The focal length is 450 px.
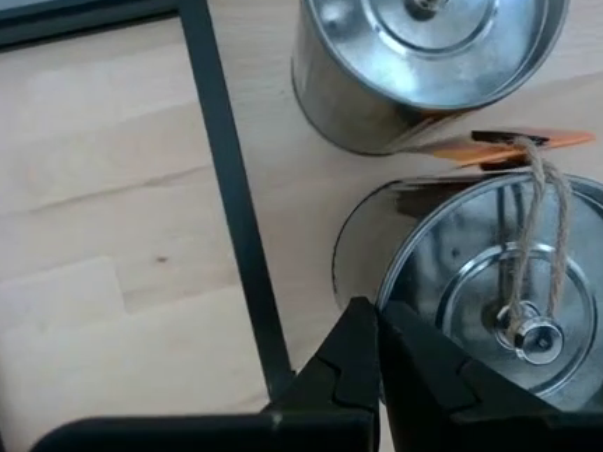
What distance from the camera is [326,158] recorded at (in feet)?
0.68

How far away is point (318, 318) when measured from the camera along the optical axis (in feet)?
0.69

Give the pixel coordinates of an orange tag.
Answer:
(504, 144)

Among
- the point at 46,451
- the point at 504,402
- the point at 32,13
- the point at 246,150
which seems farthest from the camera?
the point at 32,13

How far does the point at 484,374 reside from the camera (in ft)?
0.22

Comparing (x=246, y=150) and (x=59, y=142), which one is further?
(x=59, y=142)

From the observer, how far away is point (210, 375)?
35.5 cm

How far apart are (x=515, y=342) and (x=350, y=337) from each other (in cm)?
6.0

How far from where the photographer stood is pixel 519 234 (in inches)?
4.81

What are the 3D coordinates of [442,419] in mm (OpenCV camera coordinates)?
(19, 26, 59)

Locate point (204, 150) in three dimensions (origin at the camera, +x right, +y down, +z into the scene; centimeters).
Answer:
(-7.3, -5.7, 35.2)

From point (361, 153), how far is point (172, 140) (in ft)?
0.63

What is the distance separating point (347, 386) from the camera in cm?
6.4

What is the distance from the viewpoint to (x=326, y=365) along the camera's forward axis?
2.81 inches

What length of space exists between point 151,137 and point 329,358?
0.31 meters

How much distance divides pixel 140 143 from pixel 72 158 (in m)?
0.05

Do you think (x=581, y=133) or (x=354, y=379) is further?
(x=581, y=133)

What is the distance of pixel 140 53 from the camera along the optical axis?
13.73 inches
